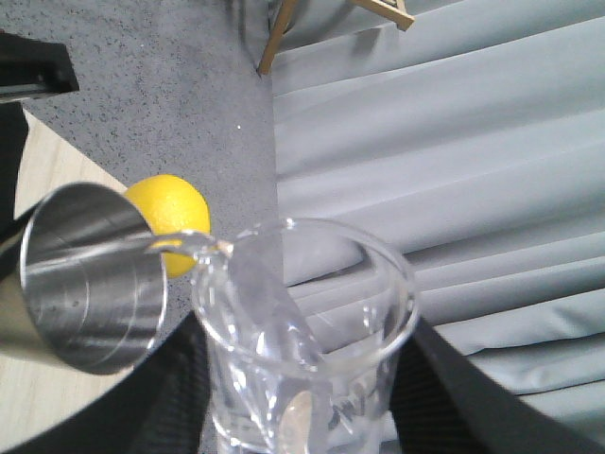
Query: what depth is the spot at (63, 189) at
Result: 0.105 metres.
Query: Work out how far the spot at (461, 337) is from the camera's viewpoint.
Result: 0.540 metres.
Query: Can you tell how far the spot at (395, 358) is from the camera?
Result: 0.106 metres.
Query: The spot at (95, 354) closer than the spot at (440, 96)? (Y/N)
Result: Y.
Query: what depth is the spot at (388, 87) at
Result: 0.763 metres.
